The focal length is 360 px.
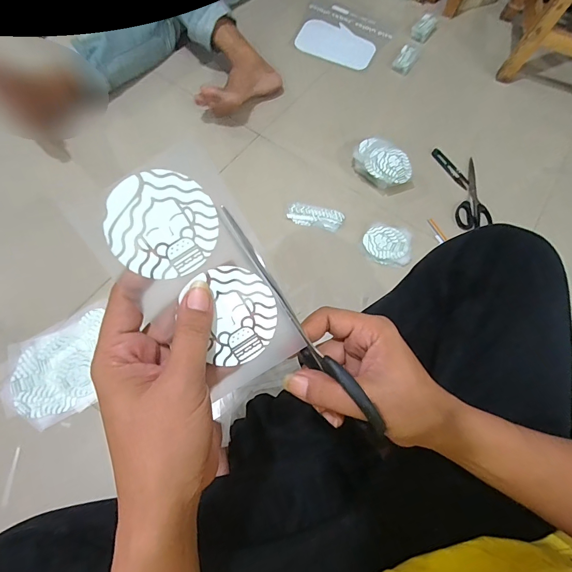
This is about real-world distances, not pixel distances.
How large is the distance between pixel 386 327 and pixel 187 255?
6.36 inches

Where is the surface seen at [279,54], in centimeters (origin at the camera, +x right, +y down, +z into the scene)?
(-1.6, -58.4, 91.7)

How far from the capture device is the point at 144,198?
0.740 feet

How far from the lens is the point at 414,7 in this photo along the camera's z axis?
106.6cm

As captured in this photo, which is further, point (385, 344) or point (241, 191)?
point (241, 191)

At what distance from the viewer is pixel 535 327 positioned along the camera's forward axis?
38.9cm

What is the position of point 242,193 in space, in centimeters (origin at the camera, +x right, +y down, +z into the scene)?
(-8.7, -18.3, 72.1)

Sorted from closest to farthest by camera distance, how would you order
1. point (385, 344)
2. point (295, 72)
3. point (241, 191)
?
point (385, 344) < point (241, 191) < point (295, 72)

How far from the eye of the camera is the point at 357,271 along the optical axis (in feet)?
2.26

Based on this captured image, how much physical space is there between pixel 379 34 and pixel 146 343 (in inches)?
43.27

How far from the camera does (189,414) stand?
0.21m

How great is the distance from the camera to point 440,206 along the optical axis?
77.3 cm

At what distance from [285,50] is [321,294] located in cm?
67.3

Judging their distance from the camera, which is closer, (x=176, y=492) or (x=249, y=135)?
(x=176, y=492)

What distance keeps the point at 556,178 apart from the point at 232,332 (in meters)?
0.95

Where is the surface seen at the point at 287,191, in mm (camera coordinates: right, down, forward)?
(3, -193, 744)

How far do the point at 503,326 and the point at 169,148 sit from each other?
675 mm

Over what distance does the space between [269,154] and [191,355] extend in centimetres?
64.7

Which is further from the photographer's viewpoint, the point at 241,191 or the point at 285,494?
the point at 241,191

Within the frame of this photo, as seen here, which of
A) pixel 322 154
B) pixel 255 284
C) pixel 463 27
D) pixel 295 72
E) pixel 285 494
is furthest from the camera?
pixel 463 27

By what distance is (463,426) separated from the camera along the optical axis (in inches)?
10.99

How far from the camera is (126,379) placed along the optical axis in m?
0.21

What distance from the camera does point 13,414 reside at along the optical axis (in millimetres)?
520
